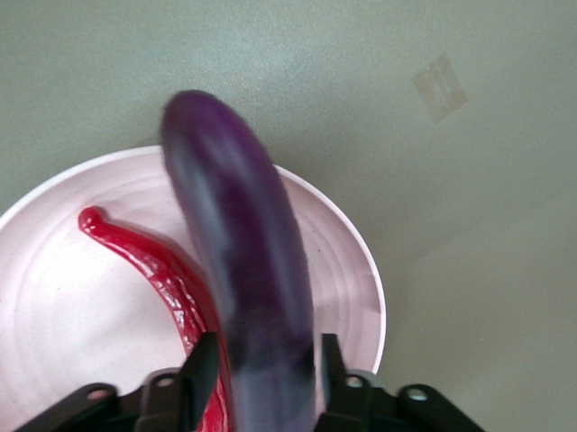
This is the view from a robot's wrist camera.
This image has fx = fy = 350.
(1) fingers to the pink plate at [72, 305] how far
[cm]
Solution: It measures 10.2 cm.
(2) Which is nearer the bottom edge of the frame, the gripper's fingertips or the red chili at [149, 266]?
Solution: The gripper's fingertips are closer to the bottom edge than the red chili at [149, 266].
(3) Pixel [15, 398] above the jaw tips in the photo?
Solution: No.
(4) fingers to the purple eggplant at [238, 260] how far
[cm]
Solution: It measures 5.3 cm.
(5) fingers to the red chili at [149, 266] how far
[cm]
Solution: It measures 7.1 cm.
